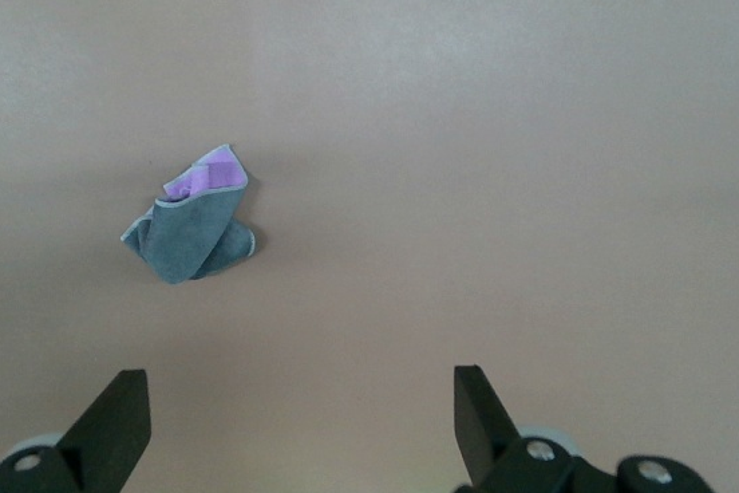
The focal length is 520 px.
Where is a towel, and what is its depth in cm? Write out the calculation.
Position in the image: (190, 236)
Endpoints: (145, 260), (241, 196)
Span in the image = √((241 - 145)² + (260 - 196)²) = 115 px
Physical span ≈ 12.6 cm
Depth = focal length · physical span / span in the image = 520 · 12.6 / 115 = 57.0 cm
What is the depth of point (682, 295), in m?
0.625
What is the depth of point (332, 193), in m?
0.603
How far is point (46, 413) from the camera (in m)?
0.645
